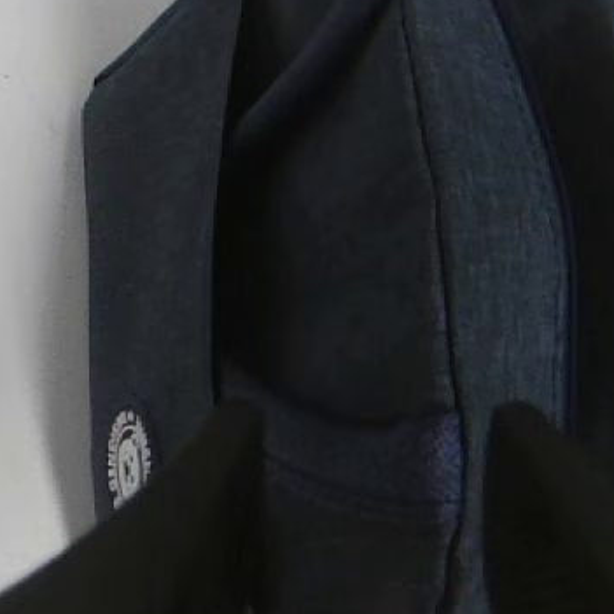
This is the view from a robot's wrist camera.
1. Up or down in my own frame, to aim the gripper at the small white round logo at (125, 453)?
Down.
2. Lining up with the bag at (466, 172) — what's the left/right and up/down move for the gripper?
Right by 1.8 centimeters; up by 2.1 centimeters.
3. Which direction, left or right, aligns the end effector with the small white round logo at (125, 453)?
Left.
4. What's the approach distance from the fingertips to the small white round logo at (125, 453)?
~11.0 centimeters.
